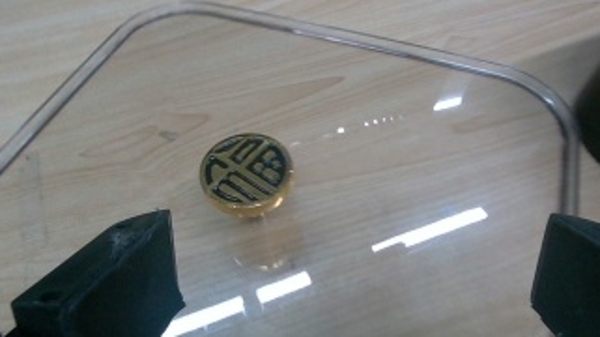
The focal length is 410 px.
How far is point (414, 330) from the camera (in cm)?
14.7
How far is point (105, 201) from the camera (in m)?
0.176
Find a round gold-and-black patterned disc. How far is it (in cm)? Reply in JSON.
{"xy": [247, 165], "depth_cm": 14.4}
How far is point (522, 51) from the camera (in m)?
0.225
